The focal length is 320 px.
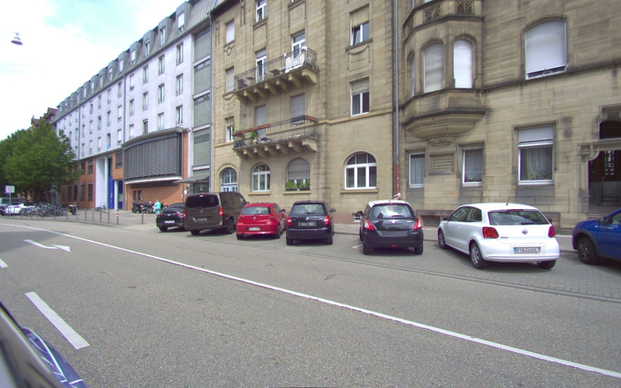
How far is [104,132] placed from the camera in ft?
137

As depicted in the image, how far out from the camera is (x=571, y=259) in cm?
797

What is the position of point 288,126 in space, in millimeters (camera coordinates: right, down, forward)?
(-1020, -3848, 19154)

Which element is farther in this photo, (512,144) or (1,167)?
(1,167)

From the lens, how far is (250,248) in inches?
439

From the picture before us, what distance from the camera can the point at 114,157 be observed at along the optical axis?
3952cm

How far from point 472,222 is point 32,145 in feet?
197

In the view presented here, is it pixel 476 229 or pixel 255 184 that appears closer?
pixel 476 229

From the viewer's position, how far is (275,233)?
12453 millimetres

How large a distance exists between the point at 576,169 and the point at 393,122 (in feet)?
23.1

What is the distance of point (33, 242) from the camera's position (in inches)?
481

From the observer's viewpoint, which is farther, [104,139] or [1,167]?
[1,167]

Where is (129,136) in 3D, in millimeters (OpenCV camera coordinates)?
(-19985, -6248, 36570)

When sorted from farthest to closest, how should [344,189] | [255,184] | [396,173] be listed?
[255,184] → [344,189] → [396,173]

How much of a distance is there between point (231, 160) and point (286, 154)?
6157mm

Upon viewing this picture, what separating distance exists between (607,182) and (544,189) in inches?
132

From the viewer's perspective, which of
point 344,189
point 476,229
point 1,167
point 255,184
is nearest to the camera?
point 476,229

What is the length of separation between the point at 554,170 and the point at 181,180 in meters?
24.6

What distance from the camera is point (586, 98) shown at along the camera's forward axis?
34.8 feet

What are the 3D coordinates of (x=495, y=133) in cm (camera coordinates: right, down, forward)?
(726, -220, 1231)

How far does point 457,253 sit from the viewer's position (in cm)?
919

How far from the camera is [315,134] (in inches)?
699

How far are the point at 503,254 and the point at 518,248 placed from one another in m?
0.43
